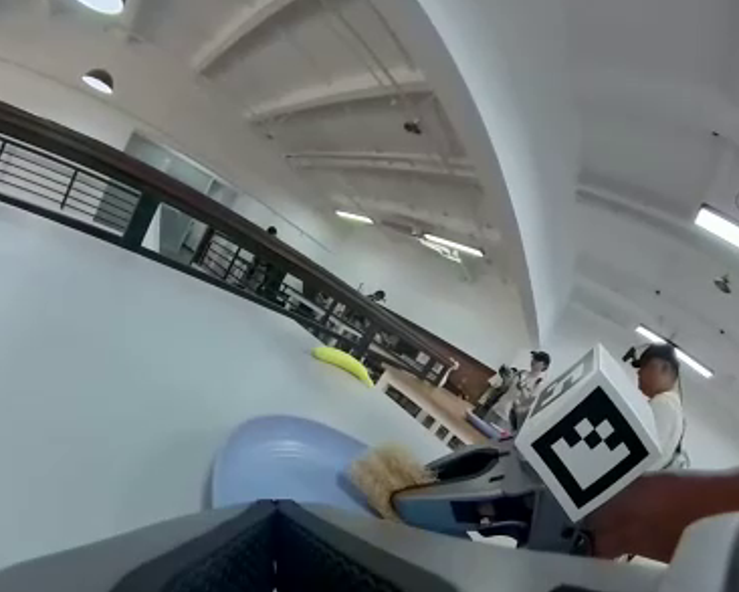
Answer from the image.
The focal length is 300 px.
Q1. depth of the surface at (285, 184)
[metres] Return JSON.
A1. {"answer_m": 6.43}

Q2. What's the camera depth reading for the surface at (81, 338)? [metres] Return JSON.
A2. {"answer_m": 0.20}

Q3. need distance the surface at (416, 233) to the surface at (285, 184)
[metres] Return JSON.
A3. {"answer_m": 2.96}

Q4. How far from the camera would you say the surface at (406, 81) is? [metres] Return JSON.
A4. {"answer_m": 3.23}

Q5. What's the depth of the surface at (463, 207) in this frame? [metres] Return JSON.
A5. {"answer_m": 5.00}

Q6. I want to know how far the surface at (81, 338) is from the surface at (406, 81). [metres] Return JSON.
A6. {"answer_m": 3.93}

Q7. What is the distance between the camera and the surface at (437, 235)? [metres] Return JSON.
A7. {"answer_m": 5.74}

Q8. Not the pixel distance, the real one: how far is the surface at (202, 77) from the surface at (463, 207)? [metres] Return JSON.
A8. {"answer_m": 5.09}

